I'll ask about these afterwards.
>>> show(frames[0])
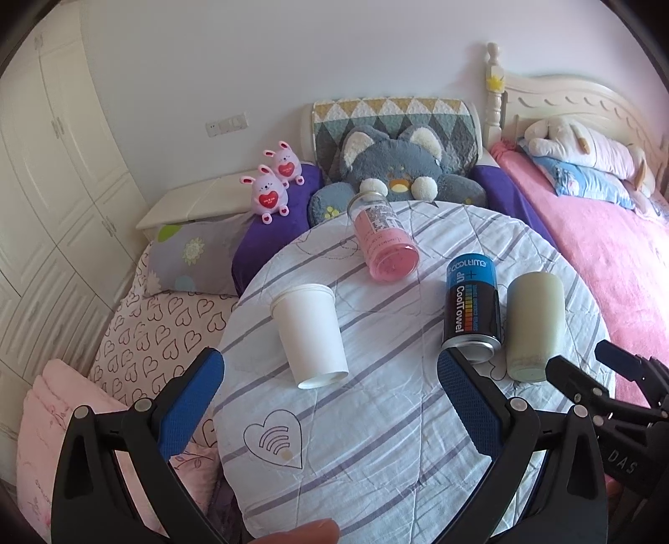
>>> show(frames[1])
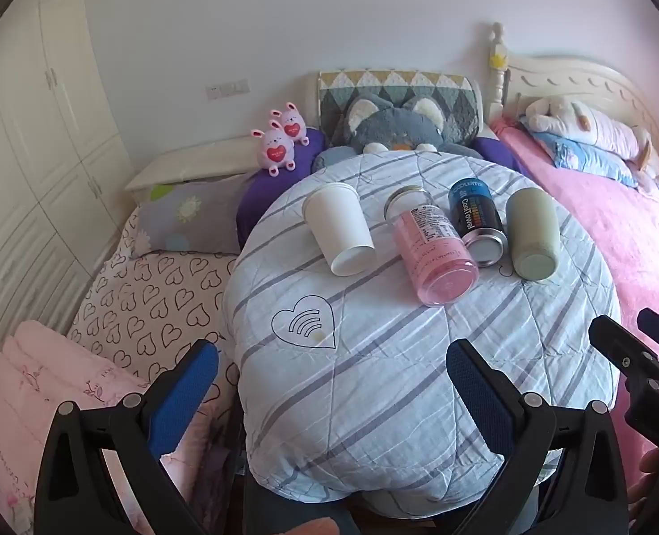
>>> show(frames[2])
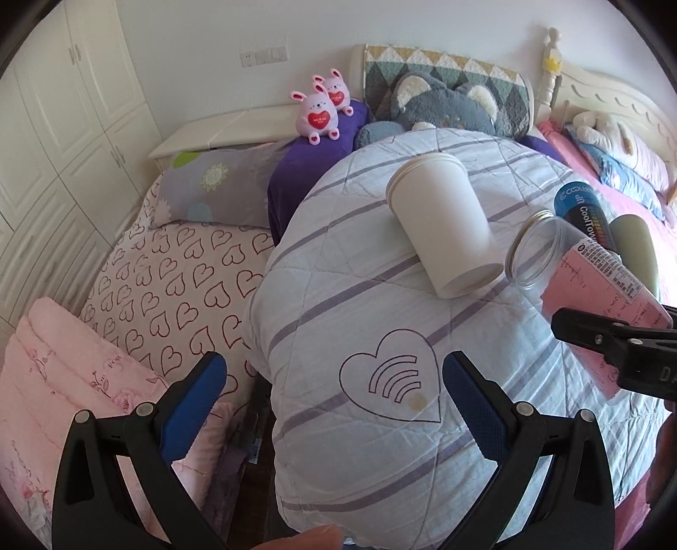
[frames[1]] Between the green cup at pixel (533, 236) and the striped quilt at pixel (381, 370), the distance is 23 cm.
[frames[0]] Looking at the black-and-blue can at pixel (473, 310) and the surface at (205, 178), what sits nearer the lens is the black-and-blue can at pixel (473, 310).
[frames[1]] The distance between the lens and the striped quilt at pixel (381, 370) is 23 cm.
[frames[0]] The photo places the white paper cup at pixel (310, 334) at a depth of 24 cm.
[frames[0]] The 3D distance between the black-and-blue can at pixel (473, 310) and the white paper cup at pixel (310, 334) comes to 16 cm.
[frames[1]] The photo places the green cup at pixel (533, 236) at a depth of 25 cm.
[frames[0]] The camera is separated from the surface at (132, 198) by 145 cm.
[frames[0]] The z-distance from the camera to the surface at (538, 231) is 54 cm.
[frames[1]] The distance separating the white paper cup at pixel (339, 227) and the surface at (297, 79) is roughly 120 cm.
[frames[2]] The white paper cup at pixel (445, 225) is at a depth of 16 cm.
